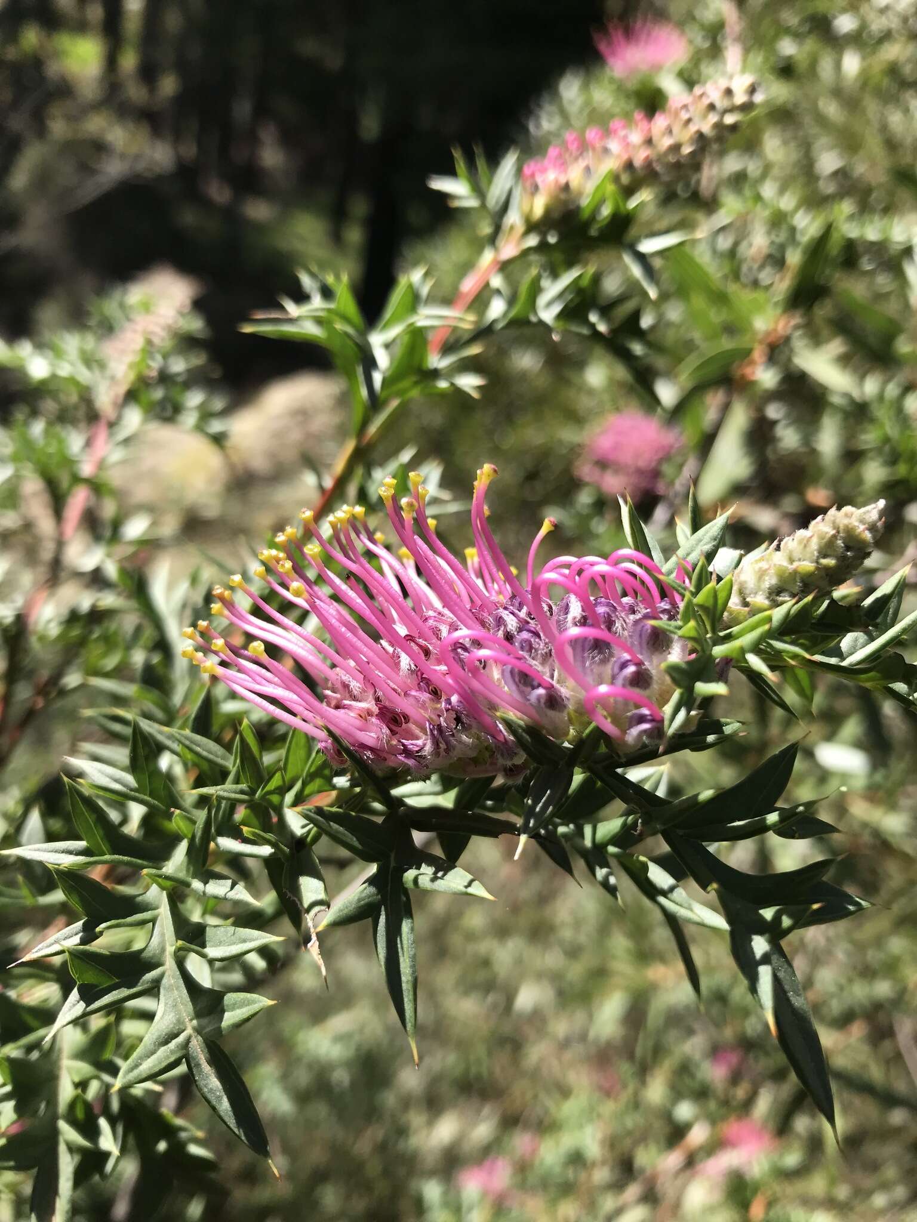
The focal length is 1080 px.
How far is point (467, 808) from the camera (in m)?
0.164
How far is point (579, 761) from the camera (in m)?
0.151
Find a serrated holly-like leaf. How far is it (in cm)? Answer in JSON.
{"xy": [397, 946], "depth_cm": 15.0}
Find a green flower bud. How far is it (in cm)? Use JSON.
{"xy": [806, 561], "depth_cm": 14.1}
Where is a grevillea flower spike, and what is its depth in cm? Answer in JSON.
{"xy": [440, 641], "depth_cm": 15.6}
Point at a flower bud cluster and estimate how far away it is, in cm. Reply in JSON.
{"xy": [636, 149], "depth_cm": 22.1}
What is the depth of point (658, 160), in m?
0.221
